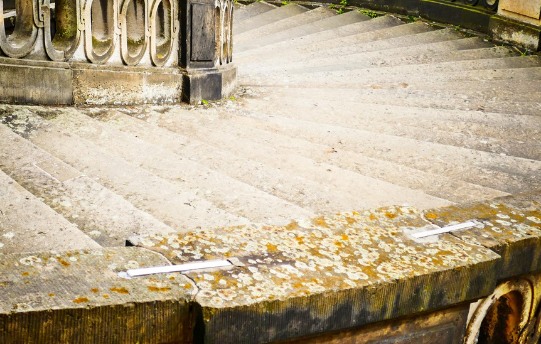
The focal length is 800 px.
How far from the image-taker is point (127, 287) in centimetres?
181

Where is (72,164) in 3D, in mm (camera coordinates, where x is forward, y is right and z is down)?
(4361, -1084, -43)

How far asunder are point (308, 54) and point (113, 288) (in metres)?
6.98

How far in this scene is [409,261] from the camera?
2.13m

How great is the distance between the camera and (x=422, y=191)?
450cm

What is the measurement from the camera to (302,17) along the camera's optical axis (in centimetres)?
1027

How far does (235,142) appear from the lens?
5256 millimetres

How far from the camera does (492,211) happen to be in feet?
8.26

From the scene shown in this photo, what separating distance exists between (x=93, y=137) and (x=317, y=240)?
298 cm

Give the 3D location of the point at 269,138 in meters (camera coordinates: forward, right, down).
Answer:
(5.46, -0.01, -0.22)

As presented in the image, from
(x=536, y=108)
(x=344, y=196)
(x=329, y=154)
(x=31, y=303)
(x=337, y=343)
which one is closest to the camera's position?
(x=31, y=303)

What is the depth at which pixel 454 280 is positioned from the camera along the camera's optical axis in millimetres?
2134

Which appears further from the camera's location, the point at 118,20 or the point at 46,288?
the point at 118,20

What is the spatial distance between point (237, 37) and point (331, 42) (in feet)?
3.69

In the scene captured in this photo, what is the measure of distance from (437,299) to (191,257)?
0.66m

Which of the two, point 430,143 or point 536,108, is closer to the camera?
point 430,143

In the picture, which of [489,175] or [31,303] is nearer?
[31,303]

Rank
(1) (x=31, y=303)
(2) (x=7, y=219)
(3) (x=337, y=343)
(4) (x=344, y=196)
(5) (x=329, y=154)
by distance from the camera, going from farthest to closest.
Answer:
(5) (x=329, y=154)
(4) (x=344, y=196)
(2) (x=7, y=219)
(3) (x=337, y=343)
(1) (x=31, y=303)

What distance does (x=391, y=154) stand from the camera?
5.29 meters

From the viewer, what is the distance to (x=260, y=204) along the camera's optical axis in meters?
4.00

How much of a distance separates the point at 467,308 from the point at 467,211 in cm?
38

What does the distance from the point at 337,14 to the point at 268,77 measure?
3.26 m

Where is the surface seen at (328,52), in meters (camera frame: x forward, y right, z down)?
(8.61, 0.61, -1.26)
